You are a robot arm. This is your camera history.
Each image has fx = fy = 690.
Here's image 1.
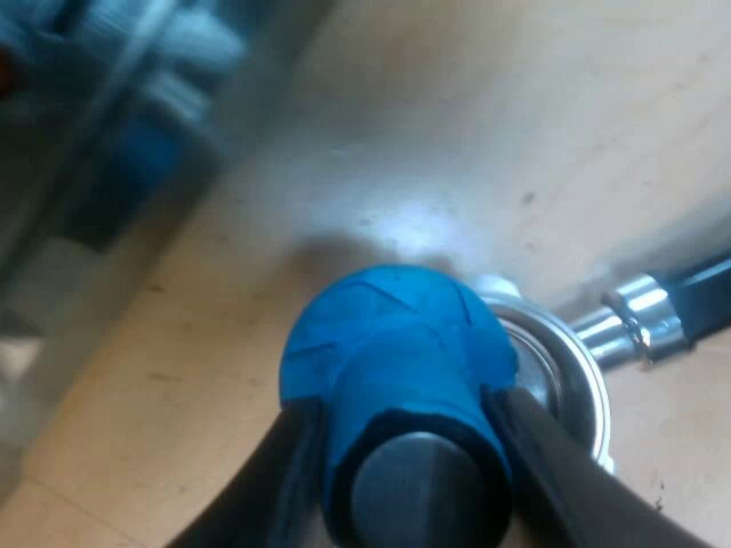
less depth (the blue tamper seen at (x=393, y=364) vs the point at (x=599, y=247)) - the blue tamper seen at (x=393, y=364)
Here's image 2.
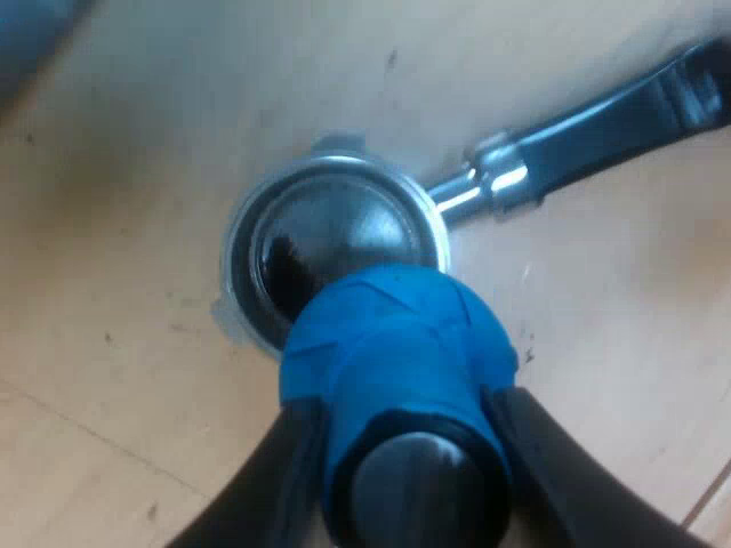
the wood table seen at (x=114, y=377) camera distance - 208 mm
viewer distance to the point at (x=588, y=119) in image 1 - 199 mm
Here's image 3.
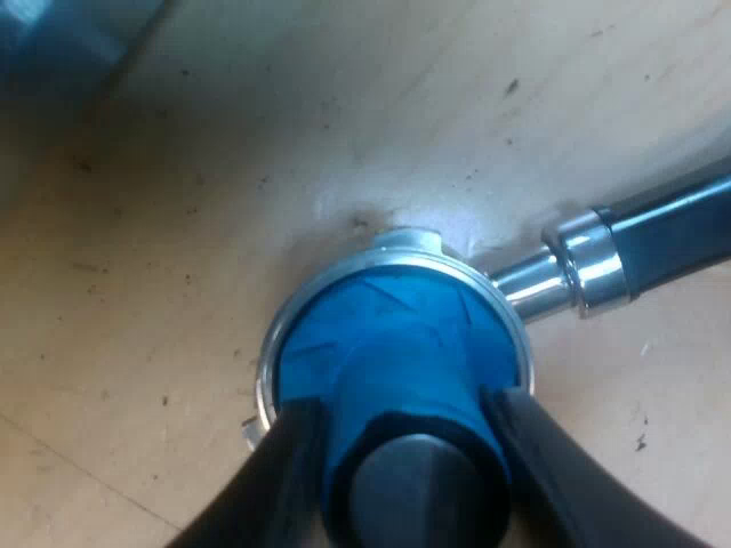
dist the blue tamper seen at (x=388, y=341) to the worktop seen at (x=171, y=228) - 80 mm
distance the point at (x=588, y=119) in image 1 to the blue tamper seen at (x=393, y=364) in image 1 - 124 mm
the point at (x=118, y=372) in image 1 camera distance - 190 mm
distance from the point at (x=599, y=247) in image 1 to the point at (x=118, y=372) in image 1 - 141 mm
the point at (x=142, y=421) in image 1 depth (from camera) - 193 mm
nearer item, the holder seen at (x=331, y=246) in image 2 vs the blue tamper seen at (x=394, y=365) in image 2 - the blue tamper
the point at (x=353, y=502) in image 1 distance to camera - 88 mm
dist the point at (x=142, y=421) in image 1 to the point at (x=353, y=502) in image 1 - 122 mm
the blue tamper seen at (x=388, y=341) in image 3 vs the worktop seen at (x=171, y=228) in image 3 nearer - the blue tamper
